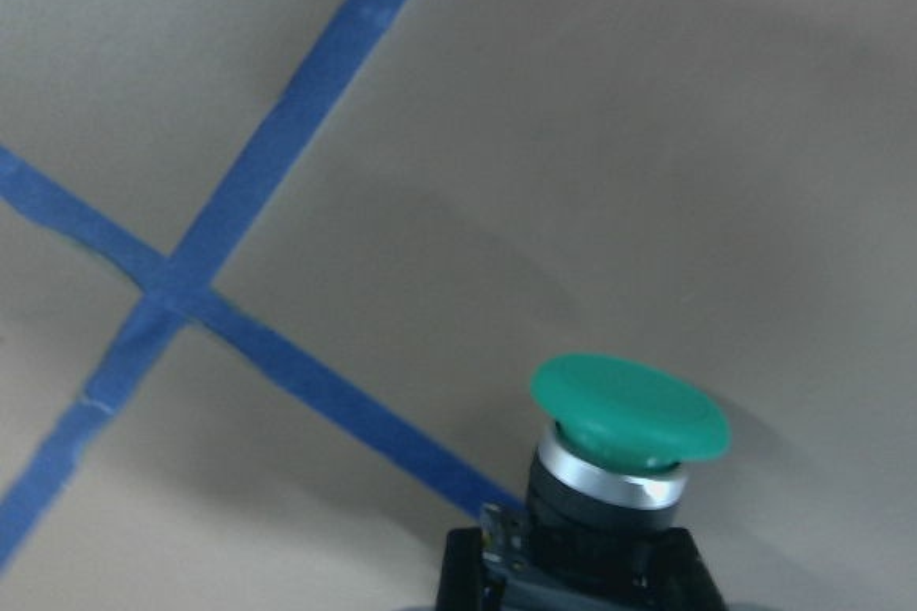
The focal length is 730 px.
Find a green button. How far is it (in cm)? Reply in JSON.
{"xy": [628, 419], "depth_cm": 14.3}
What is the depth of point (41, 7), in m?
0.154
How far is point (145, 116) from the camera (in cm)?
16.0
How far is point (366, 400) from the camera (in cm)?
17.4
